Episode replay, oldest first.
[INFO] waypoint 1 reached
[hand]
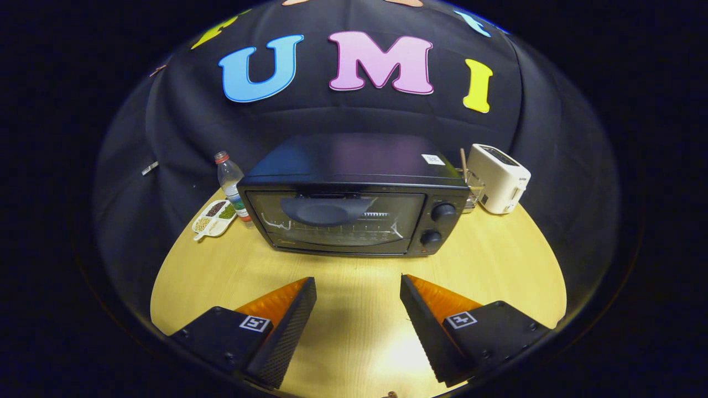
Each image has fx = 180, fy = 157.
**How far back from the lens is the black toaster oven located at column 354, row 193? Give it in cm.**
Approx. 20.3 cm

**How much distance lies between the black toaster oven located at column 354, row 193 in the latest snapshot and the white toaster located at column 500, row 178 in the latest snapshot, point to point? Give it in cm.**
Approx. 38.3 cm

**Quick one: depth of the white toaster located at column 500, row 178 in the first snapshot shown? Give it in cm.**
Approx. 34.0 cm

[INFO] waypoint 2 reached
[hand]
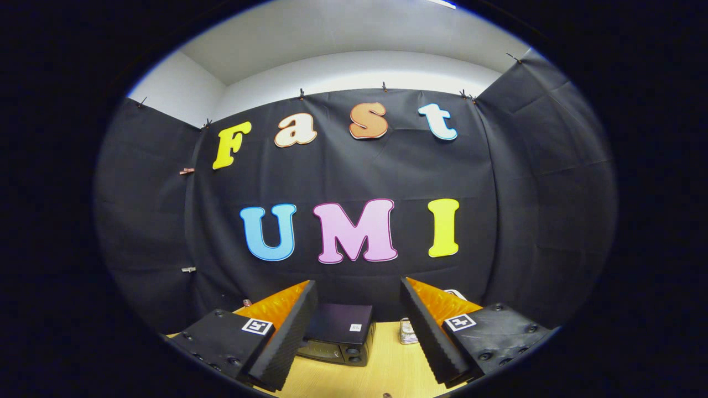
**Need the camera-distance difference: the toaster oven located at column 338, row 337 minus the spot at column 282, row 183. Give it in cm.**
Approx. -51.6 cm

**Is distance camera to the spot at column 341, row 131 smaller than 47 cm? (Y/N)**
N

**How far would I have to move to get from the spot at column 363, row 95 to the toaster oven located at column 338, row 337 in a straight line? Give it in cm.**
Approx. 131.2 cm

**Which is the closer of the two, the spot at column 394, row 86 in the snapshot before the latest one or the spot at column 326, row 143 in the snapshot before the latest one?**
The spot at column 326, row 143 in the snapshot before the latest one

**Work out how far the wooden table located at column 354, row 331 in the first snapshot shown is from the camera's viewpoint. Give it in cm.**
Approx. 21.0 cm

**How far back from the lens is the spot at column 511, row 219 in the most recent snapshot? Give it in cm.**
Approx. 73.2 cm

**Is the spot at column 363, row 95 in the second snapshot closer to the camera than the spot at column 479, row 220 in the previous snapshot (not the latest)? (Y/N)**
N

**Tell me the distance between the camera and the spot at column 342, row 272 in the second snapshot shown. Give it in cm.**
Approx. 79.0 cm

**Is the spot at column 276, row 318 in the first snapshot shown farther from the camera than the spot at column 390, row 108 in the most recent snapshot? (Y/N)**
N

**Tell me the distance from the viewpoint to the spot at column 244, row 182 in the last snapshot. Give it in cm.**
Approx. 85.7 cm

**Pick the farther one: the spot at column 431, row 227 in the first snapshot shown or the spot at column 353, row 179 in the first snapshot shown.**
The spot at column 431, row 227 in the first snapshot shown

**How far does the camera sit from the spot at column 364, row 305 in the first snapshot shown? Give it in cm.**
Approx. 24.8 cm

